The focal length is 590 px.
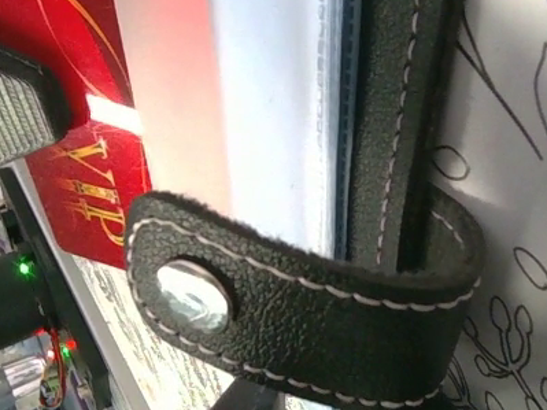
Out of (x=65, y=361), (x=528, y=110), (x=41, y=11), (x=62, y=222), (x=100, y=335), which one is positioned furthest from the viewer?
(x=65, y=361)

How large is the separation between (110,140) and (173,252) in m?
0.065

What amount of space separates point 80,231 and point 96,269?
17.3cm

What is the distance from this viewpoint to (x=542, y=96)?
2.21 inches

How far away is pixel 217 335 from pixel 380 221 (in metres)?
0.026

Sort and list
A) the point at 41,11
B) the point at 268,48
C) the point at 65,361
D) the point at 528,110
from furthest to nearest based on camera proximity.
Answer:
the point at 65,361, the point at 41,11, the point at 268,48, the point at 528,110

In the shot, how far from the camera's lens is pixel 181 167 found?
116mm

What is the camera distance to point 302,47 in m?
0.076

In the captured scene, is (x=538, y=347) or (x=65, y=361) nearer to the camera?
(x=538, y=347)

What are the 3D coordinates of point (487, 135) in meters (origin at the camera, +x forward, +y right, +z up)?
(0.064, 0.024, 0.008)

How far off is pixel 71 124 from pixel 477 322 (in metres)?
0.088

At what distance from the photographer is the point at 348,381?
0.204 feet

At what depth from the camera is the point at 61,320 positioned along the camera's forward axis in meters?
0.418

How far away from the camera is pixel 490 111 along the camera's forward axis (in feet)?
0.205

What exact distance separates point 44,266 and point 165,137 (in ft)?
1.095

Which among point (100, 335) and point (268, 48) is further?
point (100, 335)

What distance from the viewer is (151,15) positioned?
0.102m

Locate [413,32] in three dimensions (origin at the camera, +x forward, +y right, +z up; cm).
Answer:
(6.3, 1.6, 1.9)

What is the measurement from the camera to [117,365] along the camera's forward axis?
35.4cm

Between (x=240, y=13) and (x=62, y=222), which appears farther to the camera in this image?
(x=62, y=222)

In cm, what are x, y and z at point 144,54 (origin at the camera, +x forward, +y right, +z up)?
(10.7, -2.3, 2.7)

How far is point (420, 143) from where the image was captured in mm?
69
